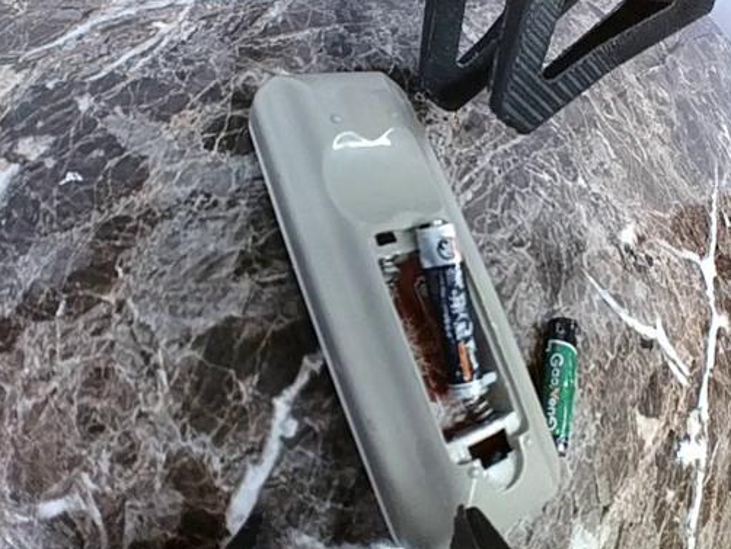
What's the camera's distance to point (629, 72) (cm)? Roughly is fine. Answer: about 25 centimetres
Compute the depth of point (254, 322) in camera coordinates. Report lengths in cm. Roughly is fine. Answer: about 12 centimetres
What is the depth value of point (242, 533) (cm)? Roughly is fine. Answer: about 8 centimetres
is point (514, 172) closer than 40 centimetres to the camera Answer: yep
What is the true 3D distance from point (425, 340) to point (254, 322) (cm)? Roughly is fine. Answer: about 4 centimetres
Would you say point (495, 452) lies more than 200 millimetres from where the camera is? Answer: nope
